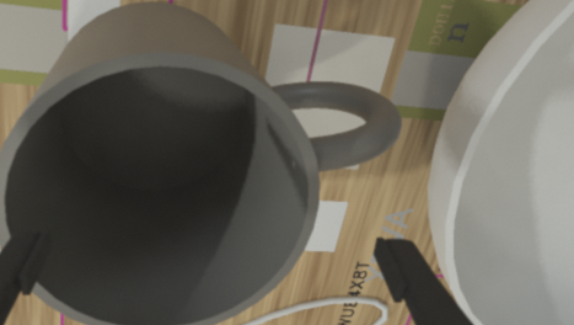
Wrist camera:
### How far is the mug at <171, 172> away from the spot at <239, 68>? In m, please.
0.101

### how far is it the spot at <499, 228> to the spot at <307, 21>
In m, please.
0.141

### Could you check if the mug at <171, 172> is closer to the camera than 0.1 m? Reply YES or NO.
NO.

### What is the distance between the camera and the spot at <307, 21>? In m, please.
0.188

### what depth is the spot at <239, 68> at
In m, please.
0.104

